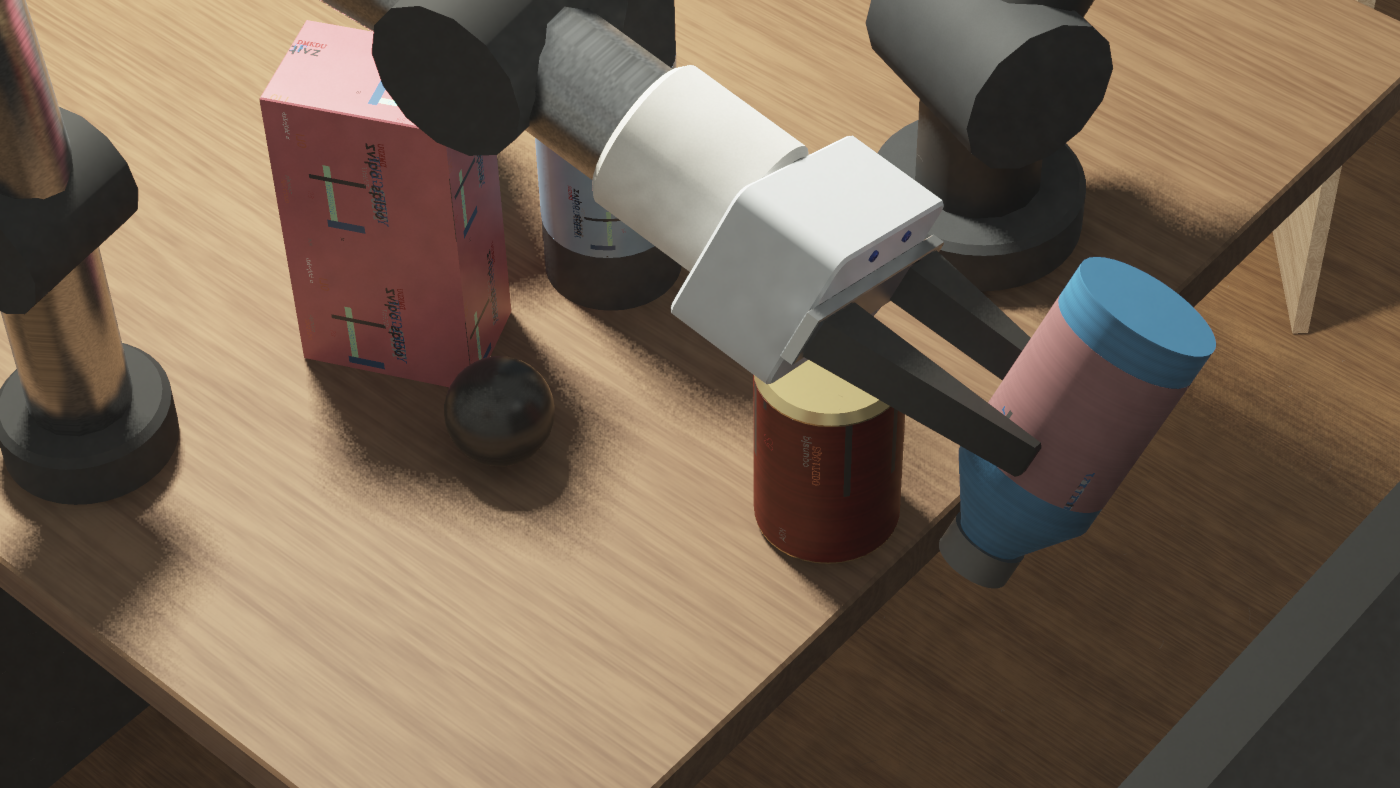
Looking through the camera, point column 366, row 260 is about 1.43 meters away.
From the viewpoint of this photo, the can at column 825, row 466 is 1.34 meters away.
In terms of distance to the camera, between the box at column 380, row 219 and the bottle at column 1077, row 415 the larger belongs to the box.
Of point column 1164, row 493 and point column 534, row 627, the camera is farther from point column 1164, row 493.
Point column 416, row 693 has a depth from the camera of 1.35 meters.
